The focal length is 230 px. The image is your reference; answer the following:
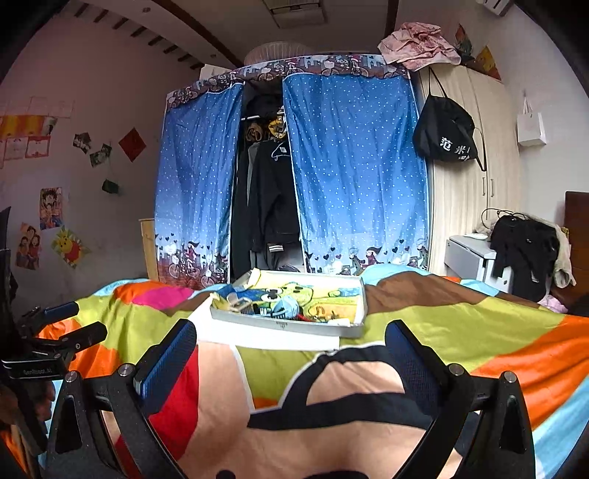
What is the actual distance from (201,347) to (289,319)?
20.4cm

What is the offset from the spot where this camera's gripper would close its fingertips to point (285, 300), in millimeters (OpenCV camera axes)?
(-13, 63, 383)

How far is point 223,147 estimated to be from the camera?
1.108 meters

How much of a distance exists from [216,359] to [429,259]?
1078 millimetres

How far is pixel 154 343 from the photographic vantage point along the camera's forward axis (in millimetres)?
431

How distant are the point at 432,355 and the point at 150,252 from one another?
1.989m

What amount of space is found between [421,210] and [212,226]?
43.51 inches

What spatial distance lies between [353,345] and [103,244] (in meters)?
2.471

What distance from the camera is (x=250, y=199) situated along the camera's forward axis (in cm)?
117.0

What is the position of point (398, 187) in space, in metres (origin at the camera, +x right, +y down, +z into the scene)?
(0.498, -0.322, 0.934)

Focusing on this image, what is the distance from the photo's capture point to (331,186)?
42.13 inches

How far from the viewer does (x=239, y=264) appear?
128.8 centimetres

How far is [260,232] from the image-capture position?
120.8 centimetres

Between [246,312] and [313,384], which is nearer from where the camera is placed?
[313,384]

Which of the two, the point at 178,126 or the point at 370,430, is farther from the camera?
the point at 178,126

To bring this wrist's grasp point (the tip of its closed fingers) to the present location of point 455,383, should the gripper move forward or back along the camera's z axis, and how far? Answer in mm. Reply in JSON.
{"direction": "back", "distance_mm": 75}

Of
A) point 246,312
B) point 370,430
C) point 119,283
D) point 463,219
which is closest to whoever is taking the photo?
point 370,430

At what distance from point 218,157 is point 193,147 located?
0.722 feet

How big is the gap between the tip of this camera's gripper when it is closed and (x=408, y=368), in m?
0.071

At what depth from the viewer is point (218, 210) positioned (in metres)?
1.182

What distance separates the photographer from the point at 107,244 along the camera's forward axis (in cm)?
179.6

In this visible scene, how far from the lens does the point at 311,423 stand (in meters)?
0.292

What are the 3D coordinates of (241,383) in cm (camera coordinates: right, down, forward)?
(-9.1, 23.5, 36.7)

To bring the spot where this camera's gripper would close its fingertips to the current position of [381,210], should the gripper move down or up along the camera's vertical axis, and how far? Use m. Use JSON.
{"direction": "up", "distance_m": 0.254}

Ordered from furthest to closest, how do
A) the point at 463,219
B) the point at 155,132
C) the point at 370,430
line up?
1. the point at 155,132
2. the point at 463,219
3. the point at 370,430

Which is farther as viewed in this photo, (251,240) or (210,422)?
(251,240)

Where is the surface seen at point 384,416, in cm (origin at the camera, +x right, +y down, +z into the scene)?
(14.8, 25.4, 27.1)
